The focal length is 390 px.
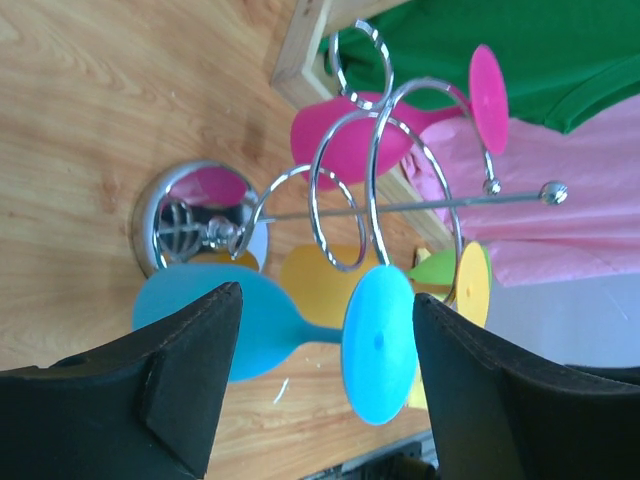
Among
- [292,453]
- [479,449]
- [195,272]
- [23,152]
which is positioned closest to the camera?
[479,449]

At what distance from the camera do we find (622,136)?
0.60 metres

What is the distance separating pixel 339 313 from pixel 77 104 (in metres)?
0.27

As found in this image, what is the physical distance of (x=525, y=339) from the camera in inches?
33.38

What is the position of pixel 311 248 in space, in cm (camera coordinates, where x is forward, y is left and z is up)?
(36.5, 1.4, -0.5)

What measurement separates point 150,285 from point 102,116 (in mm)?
164

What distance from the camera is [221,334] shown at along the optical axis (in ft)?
0.40

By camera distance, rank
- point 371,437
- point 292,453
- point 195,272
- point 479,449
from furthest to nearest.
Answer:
1. point 371,437
2. point 292,453
3. point 195,272
4. point 479,449

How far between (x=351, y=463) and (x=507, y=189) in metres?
0.54

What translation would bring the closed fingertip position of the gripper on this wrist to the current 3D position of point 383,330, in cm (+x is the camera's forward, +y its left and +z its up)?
(4.4, -2.9, -2.4)

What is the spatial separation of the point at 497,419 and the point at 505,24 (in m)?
0.49

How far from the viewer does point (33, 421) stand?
0.162 feet

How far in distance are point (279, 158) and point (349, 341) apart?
350mm

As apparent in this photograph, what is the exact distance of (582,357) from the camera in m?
0.78

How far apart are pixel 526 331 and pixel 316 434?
0.57m

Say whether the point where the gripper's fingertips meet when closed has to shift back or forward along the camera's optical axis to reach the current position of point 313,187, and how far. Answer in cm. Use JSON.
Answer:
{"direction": "forward", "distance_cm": 10.0}

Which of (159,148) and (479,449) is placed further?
(159,148)

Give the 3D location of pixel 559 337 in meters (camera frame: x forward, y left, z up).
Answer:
(0.811, -0.489, -0.197)

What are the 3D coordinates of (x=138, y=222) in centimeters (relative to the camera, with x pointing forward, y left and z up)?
(33.3, 16.1, 1.8)

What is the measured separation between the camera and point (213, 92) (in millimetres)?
406

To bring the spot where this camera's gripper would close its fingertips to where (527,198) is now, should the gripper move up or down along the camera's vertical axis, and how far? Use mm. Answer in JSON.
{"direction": "up", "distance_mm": 44}

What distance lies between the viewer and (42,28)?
287 mm

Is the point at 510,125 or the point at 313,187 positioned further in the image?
the point at 510,125

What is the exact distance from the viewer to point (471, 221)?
747 millimetres

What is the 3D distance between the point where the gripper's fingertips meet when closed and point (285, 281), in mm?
218

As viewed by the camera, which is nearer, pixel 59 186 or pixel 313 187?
pixel 313 187

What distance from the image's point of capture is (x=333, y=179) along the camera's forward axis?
337mm
